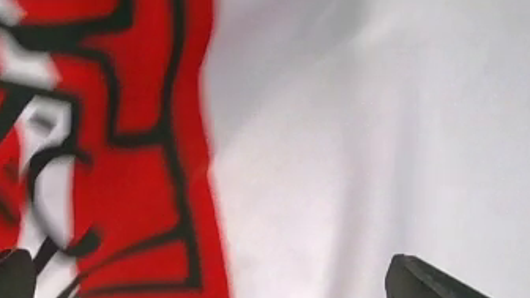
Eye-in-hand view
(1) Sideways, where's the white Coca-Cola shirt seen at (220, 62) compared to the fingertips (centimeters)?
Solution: right: 0.3 cm
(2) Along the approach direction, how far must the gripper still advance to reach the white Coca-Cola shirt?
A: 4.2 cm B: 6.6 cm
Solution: B
